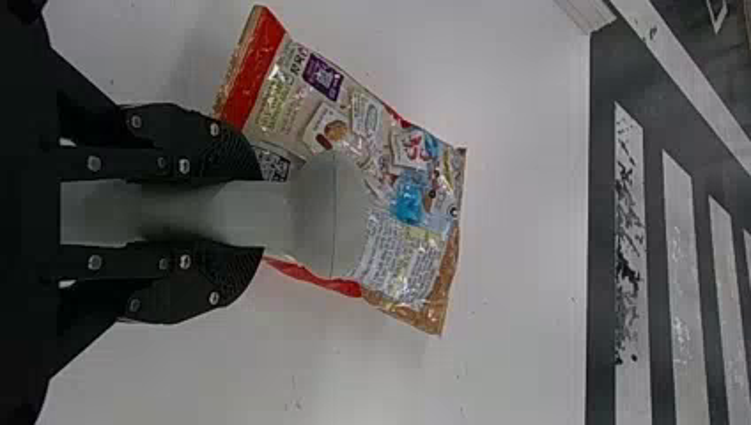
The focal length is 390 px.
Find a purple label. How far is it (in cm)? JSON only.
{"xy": [321, 75], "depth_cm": 26.9}
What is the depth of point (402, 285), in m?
0.281
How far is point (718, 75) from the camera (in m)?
4.243
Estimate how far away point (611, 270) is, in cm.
212.2
